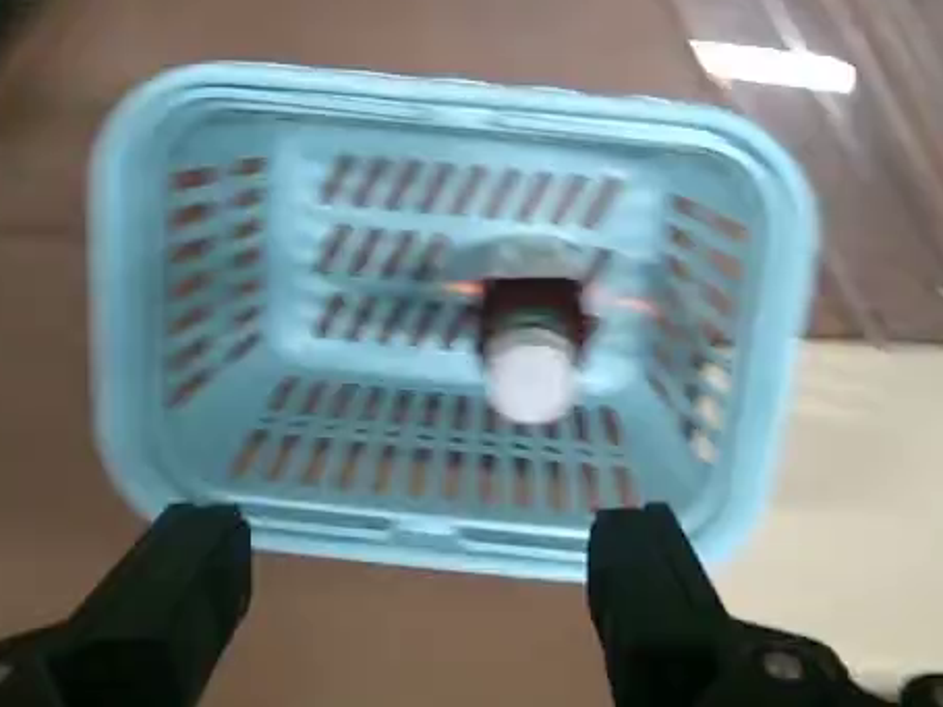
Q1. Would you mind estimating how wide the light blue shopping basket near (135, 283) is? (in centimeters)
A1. 32.5

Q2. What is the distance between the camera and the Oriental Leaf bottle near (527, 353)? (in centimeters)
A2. 34.5

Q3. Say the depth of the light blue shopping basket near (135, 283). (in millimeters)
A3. 375

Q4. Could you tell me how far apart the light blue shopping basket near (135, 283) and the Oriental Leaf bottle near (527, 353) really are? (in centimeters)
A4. 18.7

